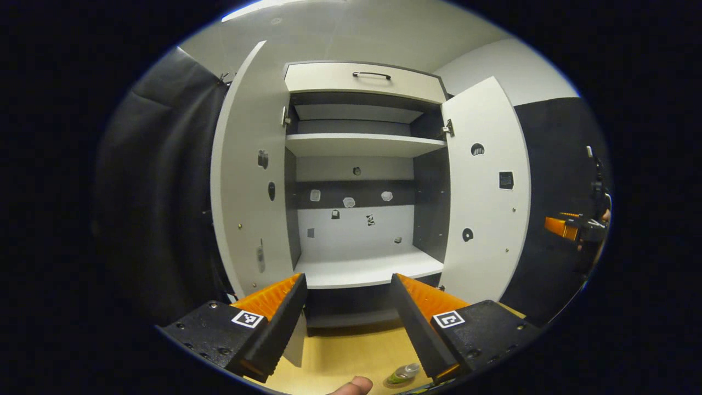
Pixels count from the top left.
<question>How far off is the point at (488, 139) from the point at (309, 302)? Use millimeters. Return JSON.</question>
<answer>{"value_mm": 820}</answer>
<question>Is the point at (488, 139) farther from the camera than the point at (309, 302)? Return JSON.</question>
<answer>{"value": false}</answer>
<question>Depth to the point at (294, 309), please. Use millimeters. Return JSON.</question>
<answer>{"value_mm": 99}</answer>
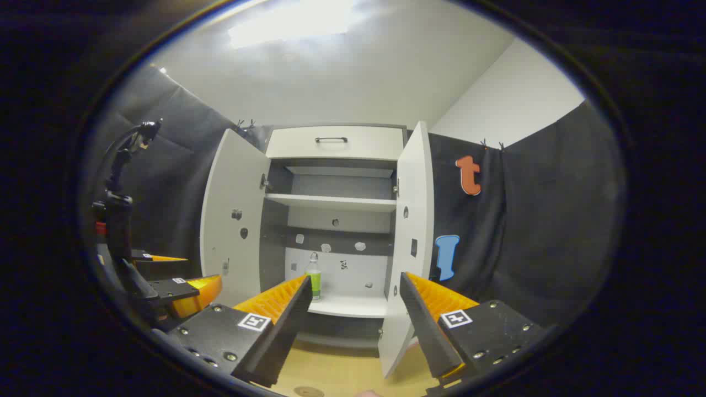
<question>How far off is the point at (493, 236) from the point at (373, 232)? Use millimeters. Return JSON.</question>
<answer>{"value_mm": 804}</answer>
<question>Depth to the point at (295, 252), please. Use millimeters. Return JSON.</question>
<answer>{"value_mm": 807}</answer>
